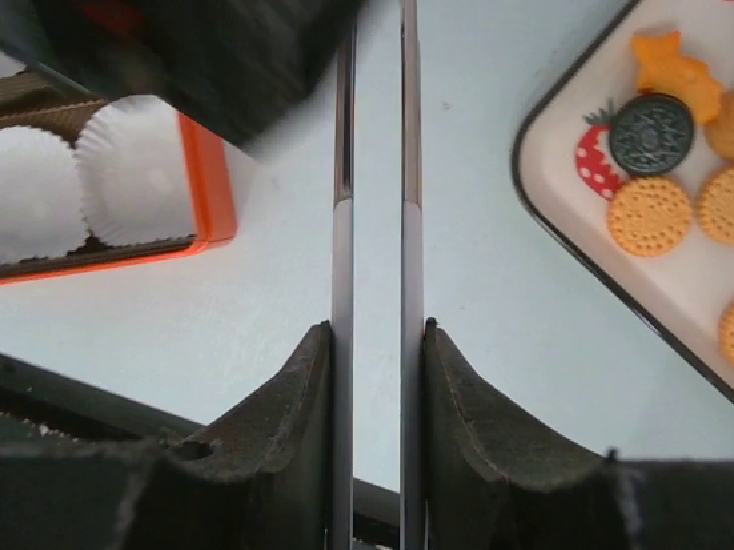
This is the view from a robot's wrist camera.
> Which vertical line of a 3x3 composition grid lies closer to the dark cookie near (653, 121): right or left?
Right
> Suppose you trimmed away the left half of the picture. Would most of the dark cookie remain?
Yes
